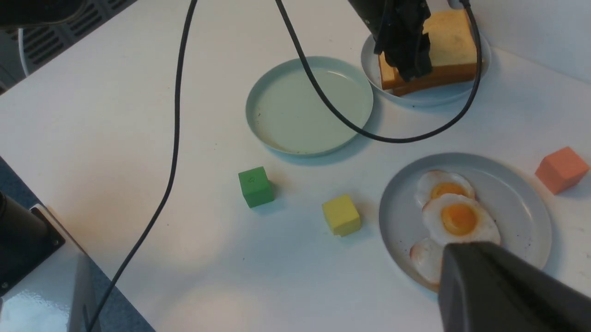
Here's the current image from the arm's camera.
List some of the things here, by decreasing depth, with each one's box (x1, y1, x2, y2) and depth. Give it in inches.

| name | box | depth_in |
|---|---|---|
| light green plate | [246, 57, 374, 156] | 24.5 |
| bread slice | [379, 10, 476, 96] | 23.1 |
| green cube | [239, 166, 274, 208] | 20.5 |
| fried egg | [415, 170, 475, 207] | 20.3 |
| gray plate | [379, 153, 552, 292] | 19.1 |
| yellow cube | [322, 195, 361, 237] | 19.1 |
| fried egg | [422, 194, 501, 246] | 18.8 |
| orange cube | [535, 147, 589, 195] | 18.8 |
| fried egg | [410, 238, 443, 285] | 18.7 |

